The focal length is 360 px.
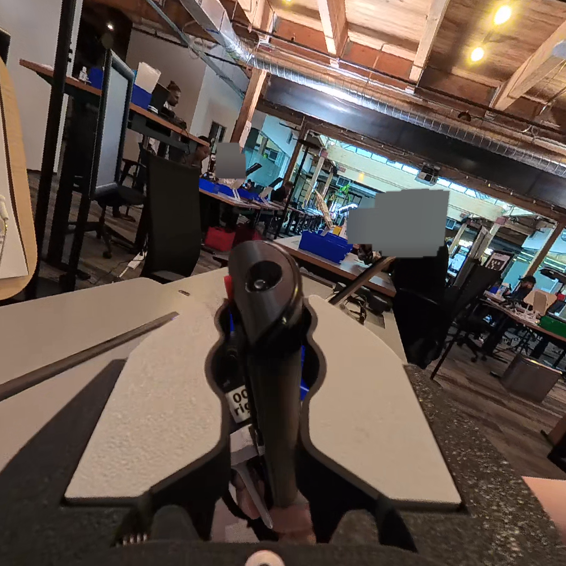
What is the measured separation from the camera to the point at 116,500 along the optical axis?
0.186ft

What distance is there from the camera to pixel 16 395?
0.382 m

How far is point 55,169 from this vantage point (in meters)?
5.003

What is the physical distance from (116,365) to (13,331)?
0.530 meters

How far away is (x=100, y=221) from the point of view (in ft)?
10.433

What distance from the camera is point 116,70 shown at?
879 millimetres

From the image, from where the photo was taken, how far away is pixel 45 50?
4.646m

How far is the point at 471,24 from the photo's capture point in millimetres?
4516

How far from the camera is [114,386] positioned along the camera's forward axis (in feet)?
0.267

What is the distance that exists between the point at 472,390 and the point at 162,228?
327.7 centimetres

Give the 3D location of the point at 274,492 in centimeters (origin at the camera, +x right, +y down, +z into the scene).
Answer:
(-0.5, 11.1, 17.7)

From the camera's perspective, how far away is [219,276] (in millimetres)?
1285

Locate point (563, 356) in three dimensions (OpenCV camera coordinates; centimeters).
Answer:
(364.0, 100.1, 477.9)

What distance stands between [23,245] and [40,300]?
295mm

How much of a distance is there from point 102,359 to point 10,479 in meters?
0.508

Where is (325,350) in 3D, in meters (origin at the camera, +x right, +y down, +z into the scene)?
(0.012, 0.019, 0.099)
